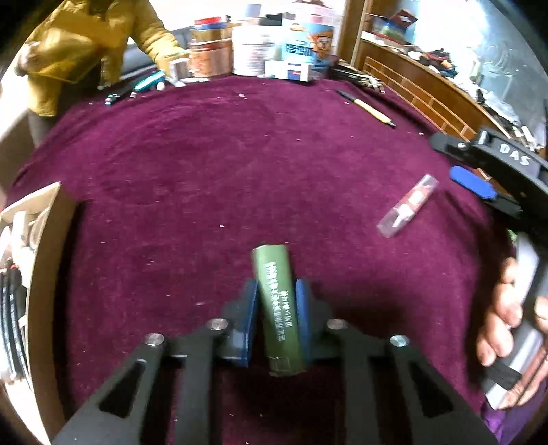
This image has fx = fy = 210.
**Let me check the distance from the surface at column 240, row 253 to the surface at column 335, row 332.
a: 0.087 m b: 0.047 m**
a

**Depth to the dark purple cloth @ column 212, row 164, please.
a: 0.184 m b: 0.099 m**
a

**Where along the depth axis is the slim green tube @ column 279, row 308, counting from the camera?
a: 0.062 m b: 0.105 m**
b

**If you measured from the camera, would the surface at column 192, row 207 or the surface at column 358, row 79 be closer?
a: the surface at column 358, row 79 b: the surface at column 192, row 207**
b

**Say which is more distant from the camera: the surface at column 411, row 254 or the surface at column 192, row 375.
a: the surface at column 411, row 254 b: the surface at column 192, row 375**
a

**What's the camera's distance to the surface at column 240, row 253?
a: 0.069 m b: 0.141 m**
b

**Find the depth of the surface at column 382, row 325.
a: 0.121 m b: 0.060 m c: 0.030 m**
a

